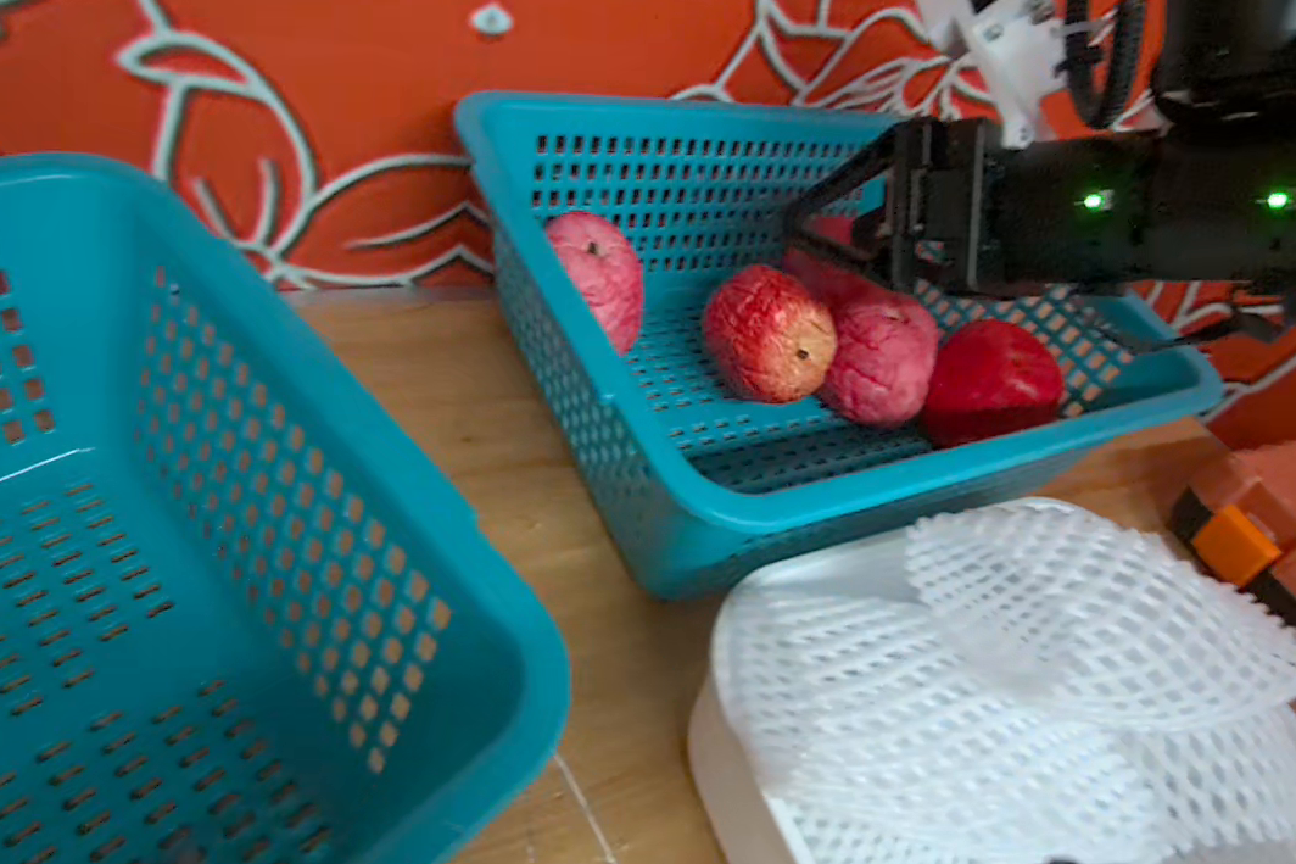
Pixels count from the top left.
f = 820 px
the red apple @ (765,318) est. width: 6.2 centimeters
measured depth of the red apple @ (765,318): 43.4 centimeters
